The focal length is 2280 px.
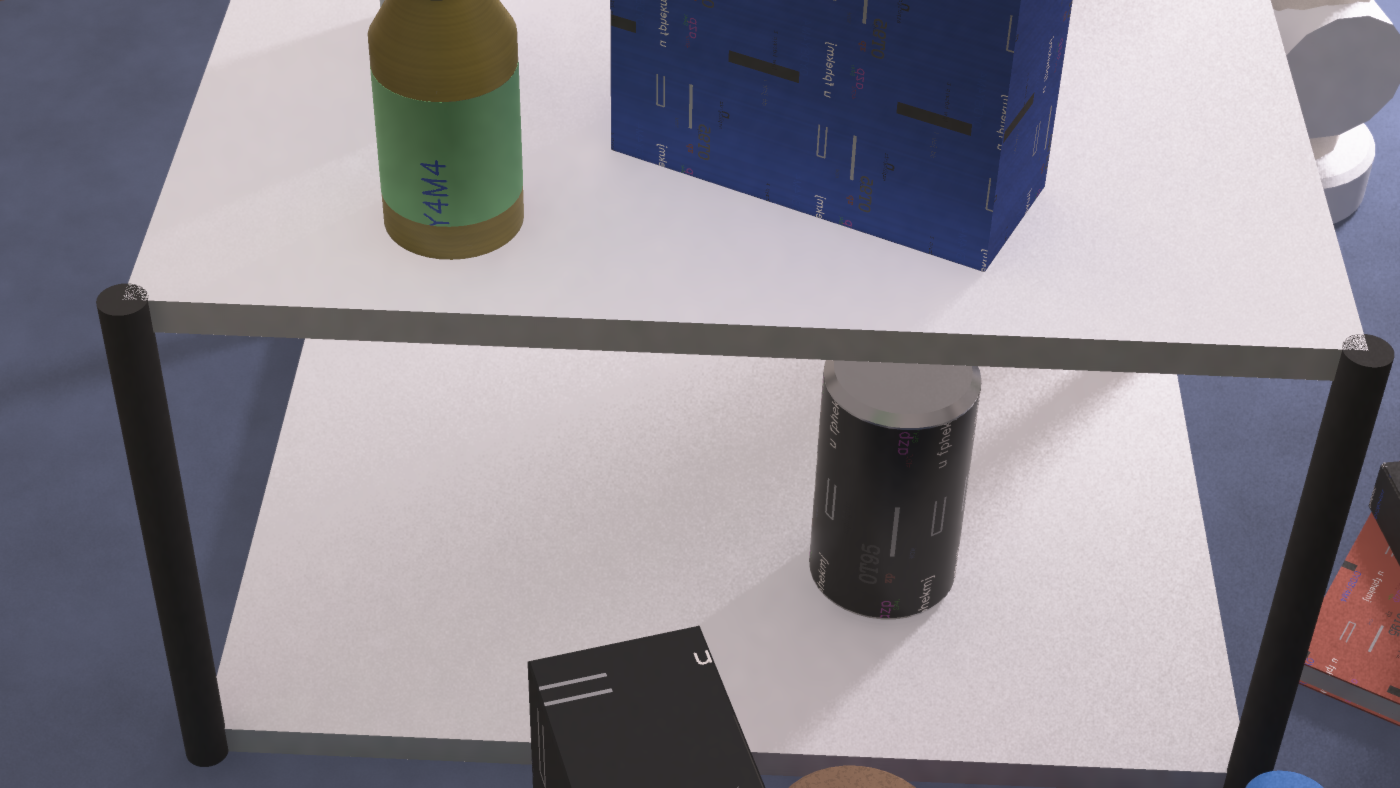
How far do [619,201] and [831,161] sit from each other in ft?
0.271

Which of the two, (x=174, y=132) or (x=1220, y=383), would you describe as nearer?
(x=1220, y=383)

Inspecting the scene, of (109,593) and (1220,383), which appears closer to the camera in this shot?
(109,593)

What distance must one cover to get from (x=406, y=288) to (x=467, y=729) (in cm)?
23.2

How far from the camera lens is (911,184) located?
815mm

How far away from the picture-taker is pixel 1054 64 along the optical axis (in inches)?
32.11

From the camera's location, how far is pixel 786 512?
3.477ft

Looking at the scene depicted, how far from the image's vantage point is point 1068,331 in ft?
2.626

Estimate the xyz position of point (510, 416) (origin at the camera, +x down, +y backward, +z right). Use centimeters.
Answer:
(1.1, -110.5, -9.2)

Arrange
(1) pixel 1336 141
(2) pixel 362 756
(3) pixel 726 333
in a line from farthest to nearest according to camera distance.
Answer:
(1) pixel 1336 141
(2) pixel 362 756
(3) pixel 726 333

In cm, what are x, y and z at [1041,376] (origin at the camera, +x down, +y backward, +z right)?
(-0.9, -113.6, 17.0)

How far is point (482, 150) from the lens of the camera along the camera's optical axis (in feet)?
2.613

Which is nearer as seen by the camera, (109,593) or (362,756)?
(362,756)

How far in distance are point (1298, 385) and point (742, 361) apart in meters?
0.283

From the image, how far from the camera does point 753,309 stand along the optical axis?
0.806 metres

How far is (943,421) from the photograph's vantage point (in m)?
0.932

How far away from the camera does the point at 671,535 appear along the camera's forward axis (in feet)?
3.435

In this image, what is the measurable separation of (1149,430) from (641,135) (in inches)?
14.24

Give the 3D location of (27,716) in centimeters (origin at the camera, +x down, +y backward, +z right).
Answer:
(13.8, -97.7, -28.8)

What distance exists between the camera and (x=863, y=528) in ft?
3.188

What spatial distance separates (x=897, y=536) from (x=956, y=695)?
0.242 ft

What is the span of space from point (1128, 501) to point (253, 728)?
0.414 m

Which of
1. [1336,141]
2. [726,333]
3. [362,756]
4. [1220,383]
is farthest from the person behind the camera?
[1336,141]
